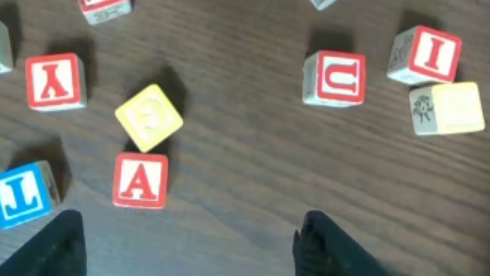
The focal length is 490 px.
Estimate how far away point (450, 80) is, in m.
0.299
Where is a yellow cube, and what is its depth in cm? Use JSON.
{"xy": [152, 114], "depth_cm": 28.6}
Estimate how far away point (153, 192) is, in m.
0.279
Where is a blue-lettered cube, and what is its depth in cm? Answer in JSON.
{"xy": [24, 194], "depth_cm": 27.5}
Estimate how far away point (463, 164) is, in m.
0.322
